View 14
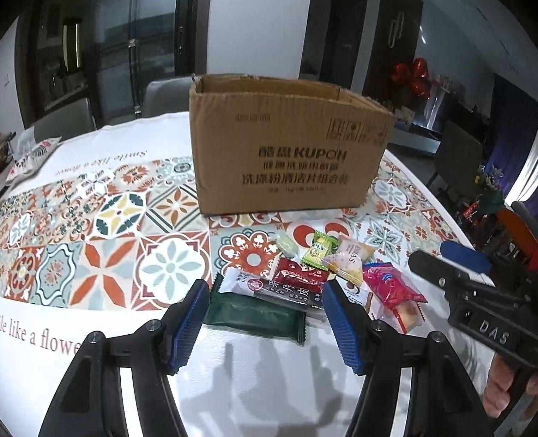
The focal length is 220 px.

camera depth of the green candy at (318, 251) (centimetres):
23.3
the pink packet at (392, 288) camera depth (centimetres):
18.1
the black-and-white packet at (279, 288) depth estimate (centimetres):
17.9
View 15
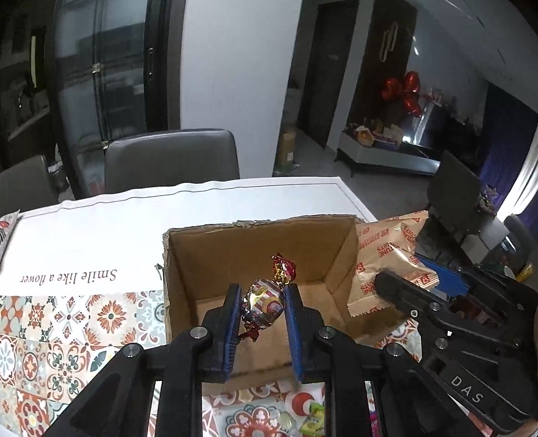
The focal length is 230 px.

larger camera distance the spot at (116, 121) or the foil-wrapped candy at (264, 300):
spot at (116, 121)
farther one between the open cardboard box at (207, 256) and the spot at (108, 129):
spot at (108, 129)
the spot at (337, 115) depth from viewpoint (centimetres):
240.4
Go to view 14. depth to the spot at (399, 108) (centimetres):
206.6
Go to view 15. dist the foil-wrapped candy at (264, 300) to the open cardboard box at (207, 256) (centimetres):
14.9
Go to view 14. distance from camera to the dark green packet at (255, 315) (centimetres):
17.3
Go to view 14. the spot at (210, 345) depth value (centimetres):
15.9
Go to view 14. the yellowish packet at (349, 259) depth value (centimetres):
20.8
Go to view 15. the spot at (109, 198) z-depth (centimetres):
45.5
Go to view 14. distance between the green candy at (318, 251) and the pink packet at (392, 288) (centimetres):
9.1
